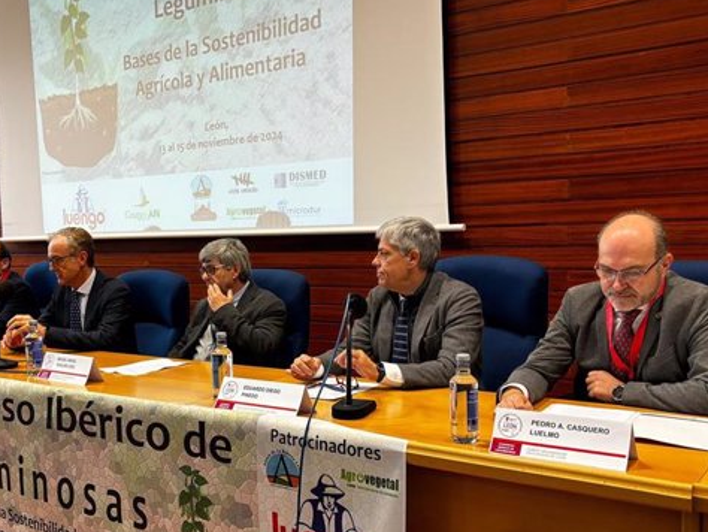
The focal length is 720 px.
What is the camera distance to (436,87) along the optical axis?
9.93ft

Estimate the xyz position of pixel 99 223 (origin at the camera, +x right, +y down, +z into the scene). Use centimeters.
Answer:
(-147, -25, 407)

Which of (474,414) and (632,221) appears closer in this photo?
(474,414)

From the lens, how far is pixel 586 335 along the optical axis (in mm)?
1852

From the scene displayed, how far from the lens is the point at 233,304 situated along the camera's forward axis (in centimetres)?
257

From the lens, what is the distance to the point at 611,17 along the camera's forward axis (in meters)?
2.76

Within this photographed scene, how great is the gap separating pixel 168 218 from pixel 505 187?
180cm

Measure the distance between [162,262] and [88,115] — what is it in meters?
0.96

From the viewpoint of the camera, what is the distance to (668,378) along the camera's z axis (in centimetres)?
171

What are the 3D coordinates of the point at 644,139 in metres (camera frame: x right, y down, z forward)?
(1.05, -0.46, 2.73)

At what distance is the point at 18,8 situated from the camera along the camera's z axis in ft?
14.1

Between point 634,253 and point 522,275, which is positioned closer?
point 634,253

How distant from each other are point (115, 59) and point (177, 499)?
2988 mm

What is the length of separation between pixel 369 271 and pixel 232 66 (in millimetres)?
1215

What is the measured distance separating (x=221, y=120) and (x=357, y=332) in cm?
172

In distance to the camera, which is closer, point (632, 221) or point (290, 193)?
point (632, 221)

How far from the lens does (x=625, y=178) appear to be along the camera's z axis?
109 inches

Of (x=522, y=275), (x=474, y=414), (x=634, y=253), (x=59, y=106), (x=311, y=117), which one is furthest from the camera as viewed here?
(x=59, y=106)

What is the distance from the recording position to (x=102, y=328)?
2.80m

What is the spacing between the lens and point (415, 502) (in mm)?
1389

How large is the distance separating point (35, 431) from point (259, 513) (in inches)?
30.0

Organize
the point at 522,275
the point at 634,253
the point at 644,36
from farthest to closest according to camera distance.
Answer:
the point at 644,36 > the point at 522,275 > the point at 634,253

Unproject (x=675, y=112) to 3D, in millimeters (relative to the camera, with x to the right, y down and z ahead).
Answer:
(1133, -539, 2674)
